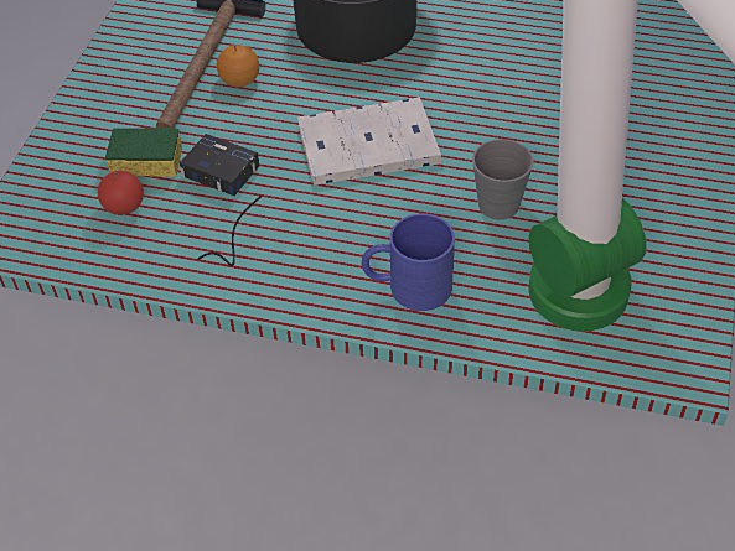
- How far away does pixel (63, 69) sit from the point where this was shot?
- 282 centimeters
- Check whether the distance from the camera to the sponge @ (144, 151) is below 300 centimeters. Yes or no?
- yes
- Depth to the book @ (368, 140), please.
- 166 centimeters
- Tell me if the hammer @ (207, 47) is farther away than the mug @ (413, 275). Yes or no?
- yes
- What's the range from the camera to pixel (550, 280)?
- 143 centimeters
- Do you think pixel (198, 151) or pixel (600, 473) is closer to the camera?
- pixel (198, 151)
